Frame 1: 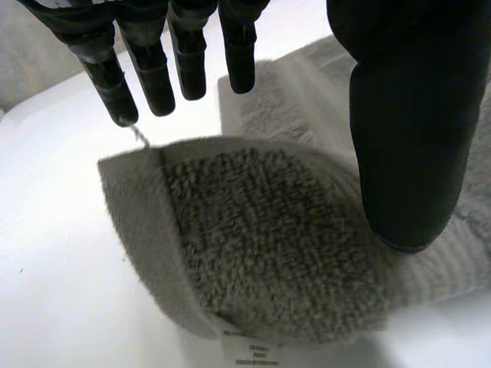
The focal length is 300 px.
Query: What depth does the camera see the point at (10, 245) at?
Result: ~0.319 meters
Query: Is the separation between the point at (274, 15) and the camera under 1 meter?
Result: yes
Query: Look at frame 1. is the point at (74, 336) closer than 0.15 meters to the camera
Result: no
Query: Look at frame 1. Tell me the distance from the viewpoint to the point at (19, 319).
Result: ~0.265 meters
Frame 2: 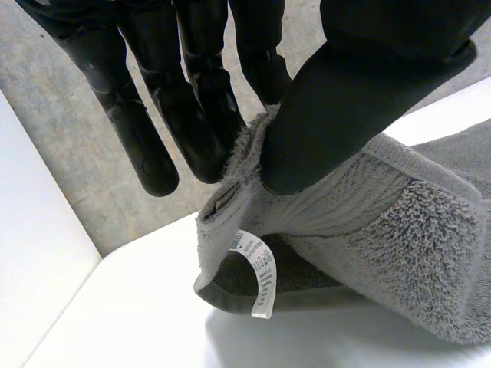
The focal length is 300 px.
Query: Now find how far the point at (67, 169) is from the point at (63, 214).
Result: ~0.099 meters
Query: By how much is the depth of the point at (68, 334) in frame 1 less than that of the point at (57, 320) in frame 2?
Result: 0.206 meters
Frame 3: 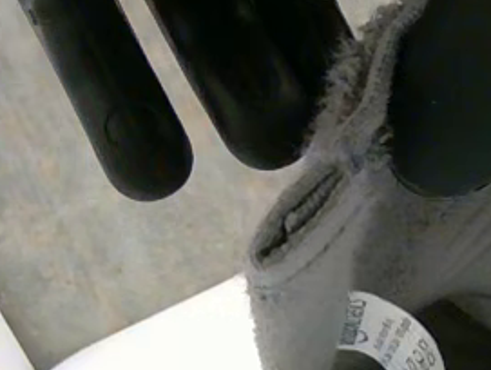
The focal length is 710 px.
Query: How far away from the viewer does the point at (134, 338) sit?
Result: ~0.664 meters
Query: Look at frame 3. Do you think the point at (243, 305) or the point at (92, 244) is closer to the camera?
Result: the point at (243, 305)
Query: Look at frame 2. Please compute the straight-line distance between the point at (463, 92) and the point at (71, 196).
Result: ~0.963 meters
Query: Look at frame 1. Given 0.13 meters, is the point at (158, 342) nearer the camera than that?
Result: no
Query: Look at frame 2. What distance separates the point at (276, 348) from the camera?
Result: ~0.271 meters
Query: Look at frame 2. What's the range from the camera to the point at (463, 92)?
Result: ~0.746 meters
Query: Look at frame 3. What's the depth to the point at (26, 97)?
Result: ~0.699 meters
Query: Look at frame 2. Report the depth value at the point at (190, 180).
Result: ~0.695 meters
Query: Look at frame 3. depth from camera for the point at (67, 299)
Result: ~0.728 meters
